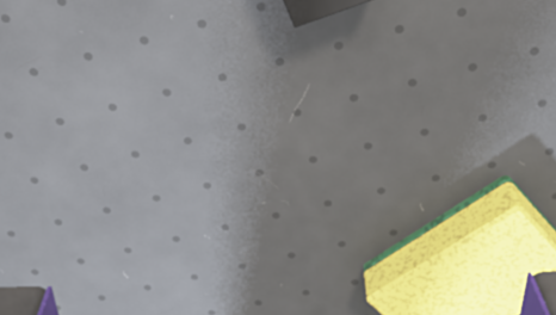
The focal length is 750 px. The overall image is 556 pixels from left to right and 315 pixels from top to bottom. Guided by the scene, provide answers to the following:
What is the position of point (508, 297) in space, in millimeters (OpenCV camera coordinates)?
(131, 80, 432)

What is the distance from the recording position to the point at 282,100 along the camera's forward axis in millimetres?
401

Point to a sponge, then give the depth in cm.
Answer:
(465,269), 42.1 cm

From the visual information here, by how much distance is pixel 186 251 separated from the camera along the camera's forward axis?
1.506ft

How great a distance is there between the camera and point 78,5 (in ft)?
1.227

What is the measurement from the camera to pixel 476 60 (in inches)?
15.19

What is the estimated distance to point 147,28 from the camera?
1.247 ft

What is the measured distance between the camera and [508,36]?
378 mm

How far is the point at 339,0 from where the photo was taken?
1.096 ft

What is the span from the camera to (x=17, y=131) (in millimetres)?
415
